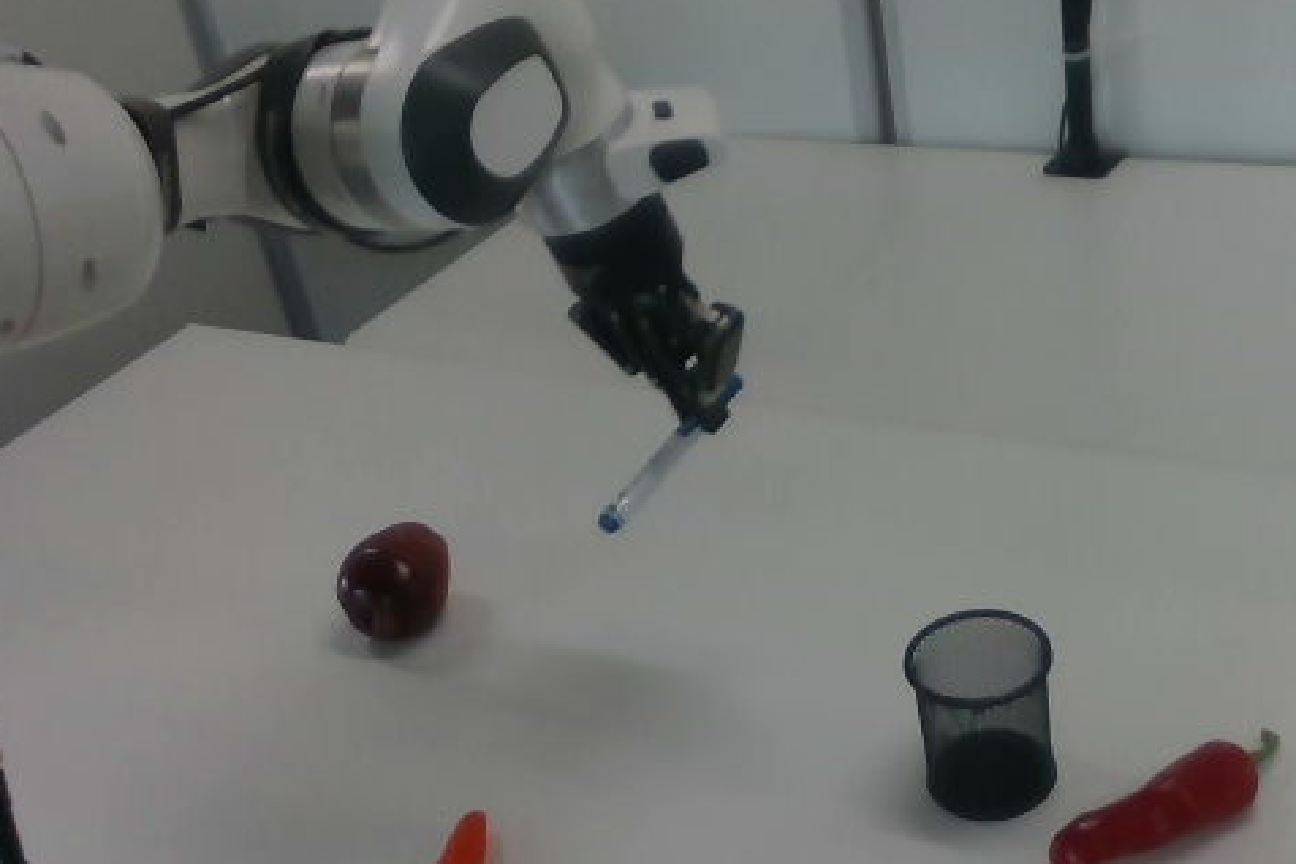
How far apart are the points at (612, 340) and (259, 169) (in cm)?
26.6
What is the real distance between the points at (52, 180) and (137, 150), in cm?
4.6
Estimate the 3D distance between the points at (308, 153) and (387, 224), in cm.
5.1
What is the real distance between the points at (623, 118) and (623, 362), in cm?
18.9
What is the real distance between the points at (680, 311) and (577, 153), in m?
0.122
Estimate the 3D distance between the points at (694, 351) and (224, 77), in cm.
31.1
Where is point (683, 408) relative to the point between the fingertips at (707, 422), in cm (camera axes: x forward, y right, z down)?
-1.0, -1.5, -0.8
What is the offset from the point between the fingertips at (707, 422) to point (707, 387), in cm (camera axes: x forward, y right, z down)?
-5.7, 0.5, -1.9
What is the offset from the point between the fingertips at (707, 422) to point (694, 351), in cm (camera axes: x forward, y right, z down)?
-5.1, -0.4, -4.1
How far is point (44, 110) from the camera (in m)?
0.617
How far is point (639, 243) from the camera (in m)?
0.950
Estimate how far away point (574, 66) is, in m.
0.879
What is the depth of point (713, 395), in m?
1.049
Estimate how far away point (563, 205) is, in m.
0.916
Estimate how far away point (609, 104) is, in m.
0.905
